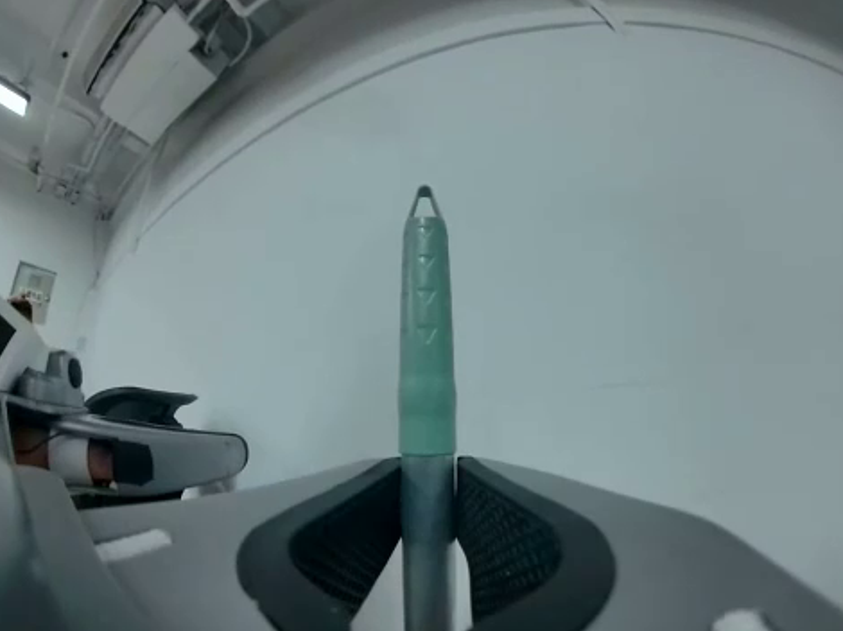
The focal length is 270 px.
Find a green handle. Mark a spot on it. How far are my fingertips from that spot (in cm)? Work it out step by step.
Where the fingertips would meet: at (421, 458), depth ≈ 10.7 cm
Green handle: at (427, 397), depth ≈ 9.5 cm
Forward = object depth - fingertip depth = 9.5 - 10.7 = -1.2 cm
Right of the fingertips ≈ 0.3 cm
Down from the fingertips ≈ -2.9 cm
Distance = sqrt(forward^2 + right^2 + down^2) = sqrt((-1.2)^2 + 0.3^2 + (-2.9)^2) = 3.2 cm
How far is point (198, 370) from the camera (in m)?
0.60
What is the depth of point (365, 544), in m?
0.08
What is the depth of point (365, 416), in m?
0.44
